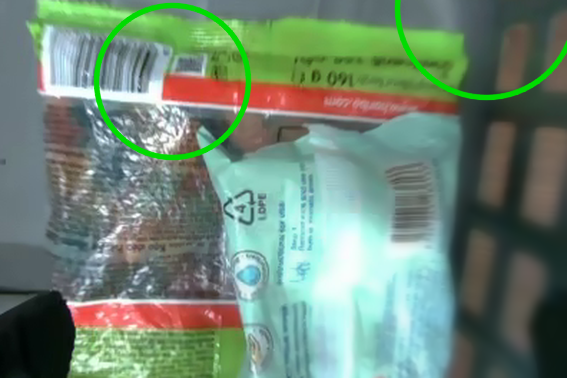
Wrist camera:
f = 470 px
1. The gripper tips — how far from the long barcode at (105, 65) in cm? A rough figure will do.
Approx. 10 cm.
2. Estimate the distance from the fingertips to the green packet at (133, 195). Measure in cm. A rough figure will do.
Approx. 8 cm.
